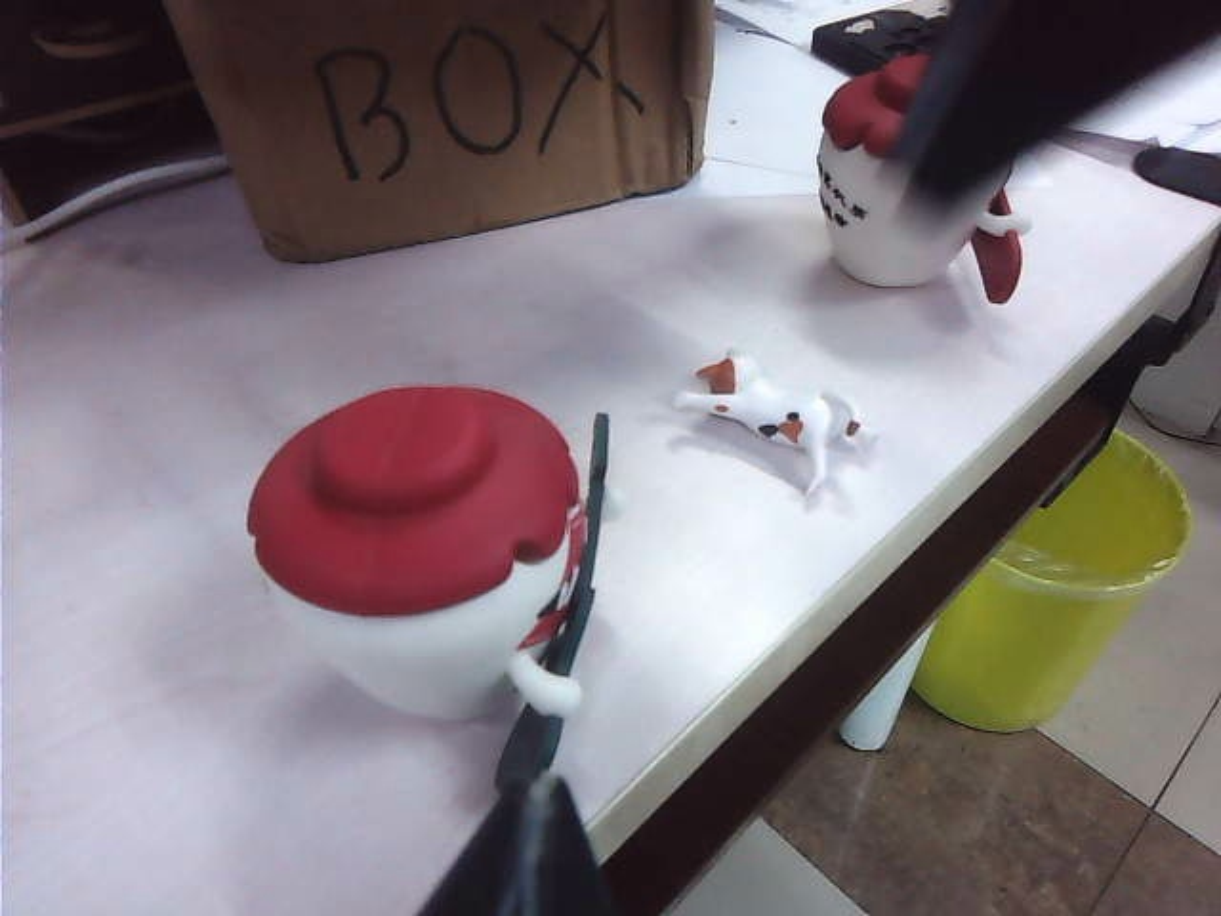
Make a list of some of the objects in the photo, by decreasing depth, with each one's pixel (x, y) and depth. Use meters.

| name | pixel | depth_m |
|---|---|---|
| yellow-green trash bin | [1006, 653] | 0.853 |
| black electronic device | [857, 44] | 0.472 |
| white paper | [767, 100] | 0.455 |
| white cable | [203, 166] | 0.400 |
| cardboard box | [350, 126] | 0.321 |
| toy dog figurine | [739, 390] | 0.266 |
| white cup with red lid | [428, 542] | 0.157 |

